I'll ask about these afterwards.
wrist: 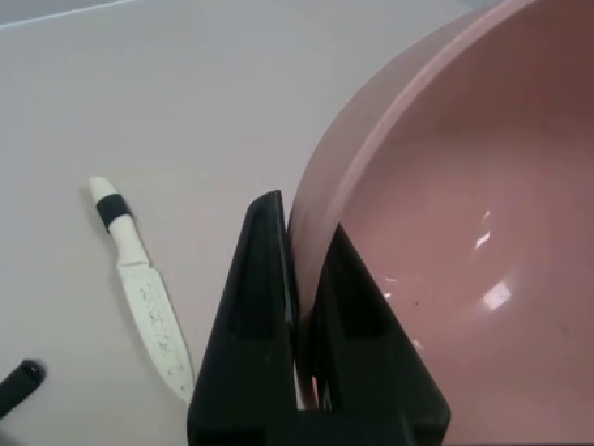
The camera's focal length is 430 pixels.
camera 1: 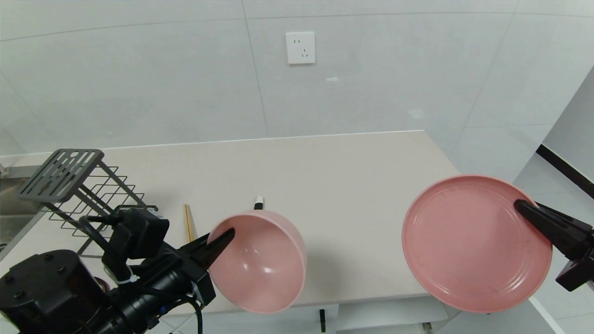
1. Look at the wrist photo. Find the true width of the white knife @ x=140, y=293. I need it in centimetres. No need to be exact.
3 cm
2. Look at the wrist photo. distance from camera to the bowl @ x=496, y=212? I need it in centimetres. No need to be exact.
15 cm
